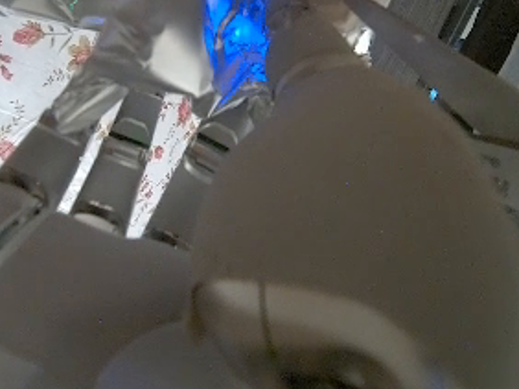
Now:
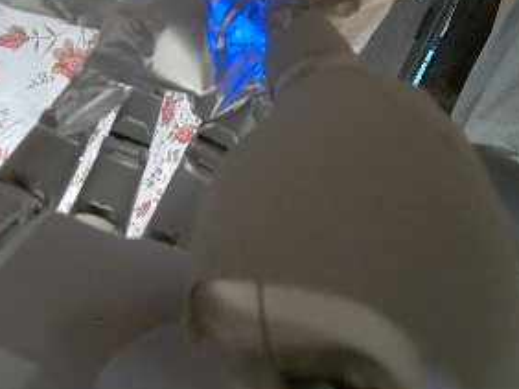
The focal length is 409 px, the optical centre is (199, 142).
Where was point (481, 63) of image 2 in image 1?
[510, 62]
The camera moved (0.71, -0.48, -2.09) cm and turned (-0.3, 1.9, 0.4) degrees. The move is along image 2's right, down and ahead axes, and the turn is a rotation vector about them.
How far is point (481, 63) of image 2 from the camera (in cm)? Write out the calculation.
In image 1: (510, 62)
Lens distortion: small, but non-square pixels can throw off triangulation
Depth by eye: about 116.3 cm
